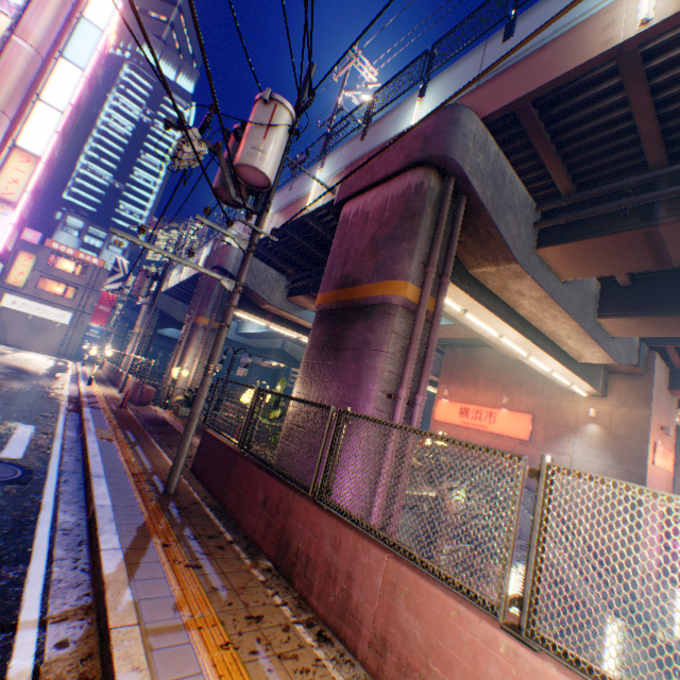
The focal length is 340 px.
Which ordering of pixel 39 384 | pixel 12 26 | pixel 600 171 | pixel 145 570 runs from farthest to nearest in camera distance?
1. pixel 12 26
2. pixel 39 384
3. pixel 600 171
4. pixel 145 570

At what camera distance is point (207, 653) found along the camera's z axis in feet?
9.45

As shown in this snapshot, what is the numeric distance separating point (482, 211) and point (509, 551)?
7.42 meters

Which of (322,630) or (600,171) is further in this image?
(600,171)

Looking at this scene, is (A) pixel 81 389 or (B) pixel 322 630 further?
(A) pixel 81 389

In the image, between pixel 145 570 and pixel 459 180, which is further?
pixel 459 180

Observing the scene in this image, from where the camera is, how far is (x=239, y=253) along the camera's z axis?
18688mm

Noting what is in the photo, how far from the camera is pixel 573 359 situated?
49.6 ft

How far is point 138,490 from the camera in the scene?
6.01 metres

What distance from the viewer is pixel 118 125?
67.4m

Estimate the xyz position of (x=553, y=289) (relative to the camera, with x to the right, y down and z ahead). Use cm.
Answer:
(640, -152, 1022)

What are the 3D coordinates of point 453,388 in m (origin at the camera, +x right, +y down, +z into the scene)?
(8.29, 3.54, 24.92)

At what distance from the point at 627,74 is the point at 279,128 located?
21.1 feet

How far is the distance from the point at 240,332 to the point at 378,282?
3462 centimetres

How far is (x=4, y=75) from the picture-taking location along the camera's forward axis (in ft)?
63.4

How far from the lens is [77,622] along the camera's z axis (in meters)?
3.11

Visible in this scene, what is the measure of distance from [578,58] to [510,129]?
1896 millimetres

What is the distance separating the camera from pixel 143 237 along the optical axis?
70.2 meters

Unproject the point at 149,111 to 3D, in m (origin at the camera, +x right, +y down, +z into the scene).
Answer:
(-39.69, -47.65, 70.75)

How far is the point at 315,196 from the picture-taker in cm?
1349

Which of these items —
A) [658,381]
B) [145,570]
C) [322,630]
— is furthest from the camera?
[658,381]

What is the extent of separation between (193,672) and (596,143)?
11.3 meters

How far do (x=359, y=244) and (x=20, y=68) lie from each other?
25.9m
